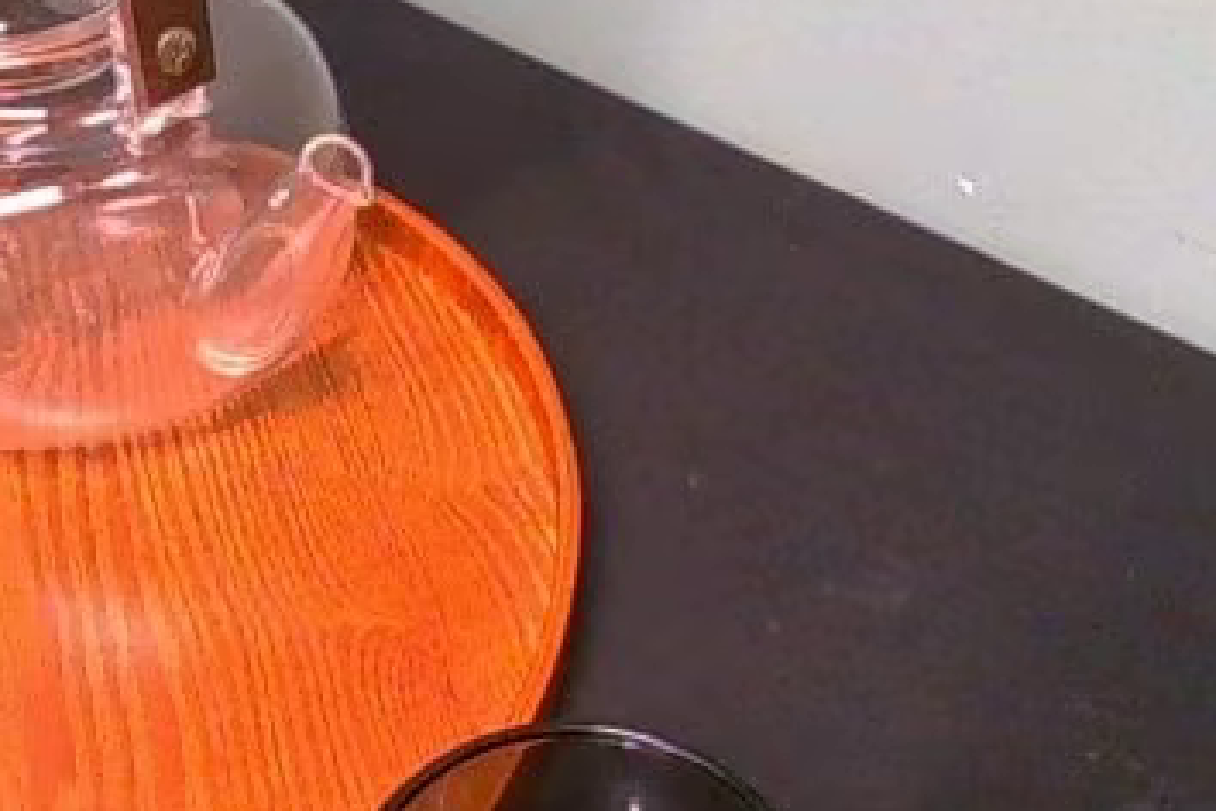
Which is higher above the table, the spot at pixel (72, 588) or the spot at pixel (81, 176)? spot at pixel (81, 176)
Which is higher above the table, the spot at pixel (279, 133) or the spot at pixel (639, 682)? spot at pixel (279, 133)
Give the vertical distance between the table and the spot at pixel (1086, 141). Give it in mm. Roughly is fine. 39
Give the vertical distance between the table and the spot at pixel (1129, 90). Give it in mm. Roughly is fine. 56
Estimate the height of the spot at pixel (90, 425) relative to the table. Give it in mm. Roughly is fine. 18
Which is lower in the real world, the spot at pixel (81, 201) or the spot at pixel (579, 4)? spot at pixel (579, 4)
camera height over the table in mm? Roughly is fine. 215
